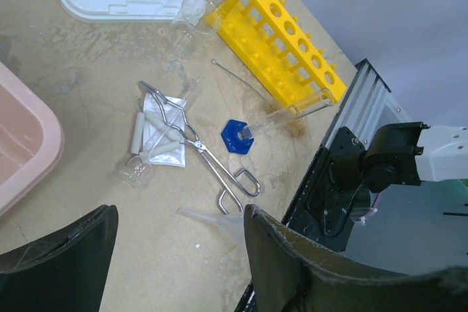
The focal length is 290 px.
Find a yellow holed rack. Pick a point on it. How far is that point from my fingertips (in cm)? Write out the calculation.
Where the fingertips would meet: at (179, 211), depth ≈ 14.8 cm
Yellow holed rack: at (281, 57), depth ≈ 49.3 cm
Forward = object depth − fingertip depth = 49.3 − 14.8 = 34.5 cm
Right of the fingertips ≈ 15.7 cm
Down from the fingertips ≈ -20.8 cm
Straight-line distance = √(forward² + right² + down²) = √(34.5² + 15.7² + (-20.8)²) = 43.2 cm
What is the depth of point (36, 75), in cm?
33.1
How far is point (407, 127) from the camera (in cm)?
40.0
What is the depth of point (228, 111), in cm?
44.5
